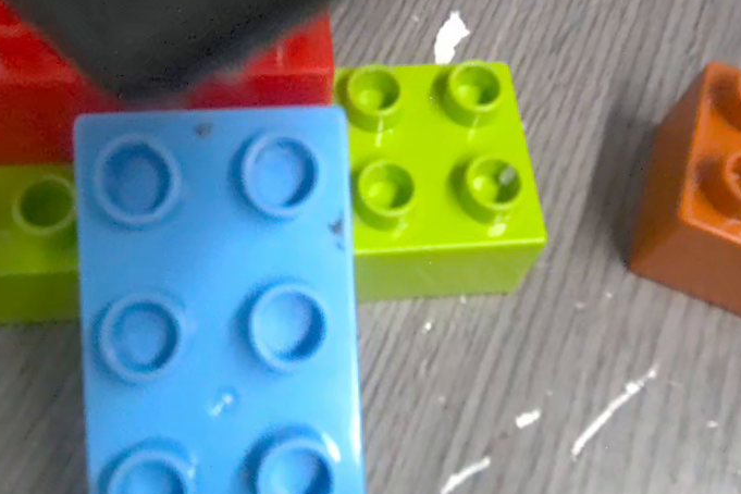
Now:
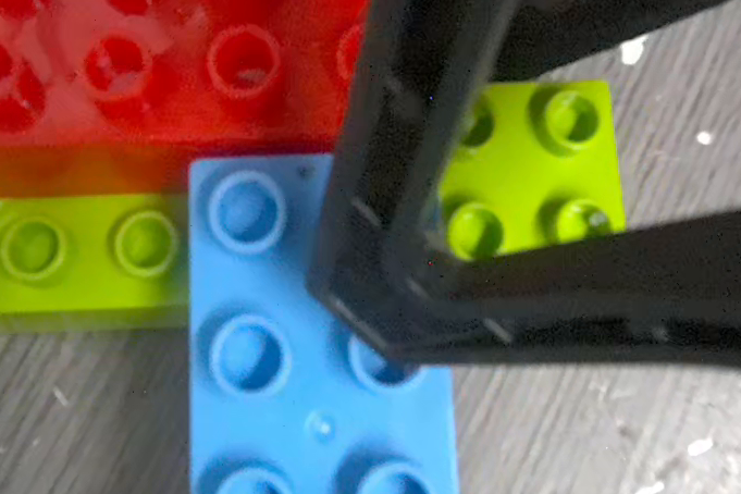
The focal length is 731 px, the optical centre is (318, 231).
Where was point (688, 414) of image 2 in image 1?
[513, 385]
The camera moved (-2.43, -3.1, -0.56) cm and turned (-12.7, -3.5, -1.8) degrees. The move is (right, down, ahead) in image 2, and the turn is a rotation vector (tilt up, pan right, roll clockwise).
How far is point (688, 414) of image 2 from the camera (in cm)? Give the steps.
Same point in image 1: (513, 385)
Lens distortion: small, but non-square pixels can throw off triangulation
Depth by eye ≈ 12.4 cm
